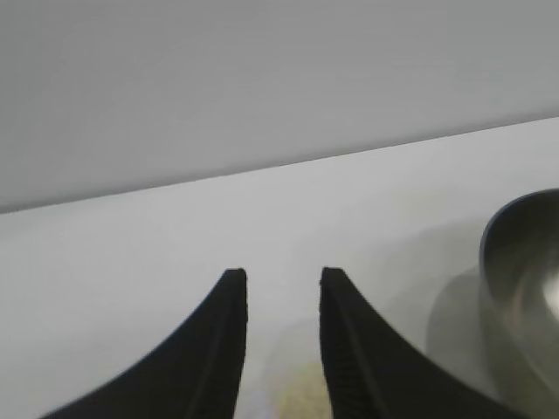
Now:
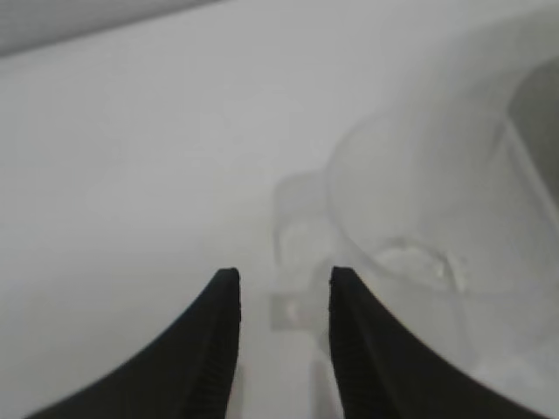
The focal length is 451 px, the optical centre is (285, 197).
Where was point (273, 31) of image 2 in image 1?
[253, 193]
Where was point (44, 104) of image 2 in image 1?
[49, 249]
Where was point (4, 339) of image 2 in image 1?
out of view
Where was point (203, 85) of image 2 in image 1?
[190, 243]
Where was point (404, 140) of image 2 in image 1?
hidden
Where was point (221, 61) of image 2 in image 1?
[207, 220]
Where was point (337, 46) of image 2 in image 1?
[305, 216]
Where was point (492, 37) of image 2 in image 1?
[428, 226]
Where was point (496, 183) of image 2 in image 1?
hidden
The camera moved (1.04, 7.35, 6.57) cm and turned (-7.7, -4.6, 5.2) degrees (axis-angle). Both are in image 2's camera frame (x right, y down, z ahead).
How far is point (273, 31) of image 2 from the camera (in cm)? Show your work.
Same point in image 1: (253, 193)
Lens distortion: small
With the camera's turn undone = (253, 193) rotated by (7.7, 4.6, -5.2) degrees = (286, 133)
Parallax in y = 133 - 31 = 102 px
Pixels from centre = 133 - 197 = -64 px
Depth = (focal length * move down - pixels from centre * move ahead) / parallax = (451 * 7.35 - (-64) * 6.57) / 102 = (3314.85 - (-420.48)) / 102 = 3735.33 / 102 = 36.6 cm
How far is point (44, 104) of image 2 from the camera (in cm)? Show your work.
Same point in image 1: (49, 249)
Lens distortion: small
With the camera's turn undone = (49, 249) rotated by (7.7, 4.6, -5.2) degrees = (98, 206)
Parallax in y = 206 - 104 = 102 px
Pixels from centre = 206 - 197 = 9 px
Depth = (focal length * move down - pixels from centre * move ahead) / parallax = (451 * 7.35 - 9 * 6.57) / 102 = (3314.85 - 59.13) / 102 = 3255.72 / 102 = 31.9 cm
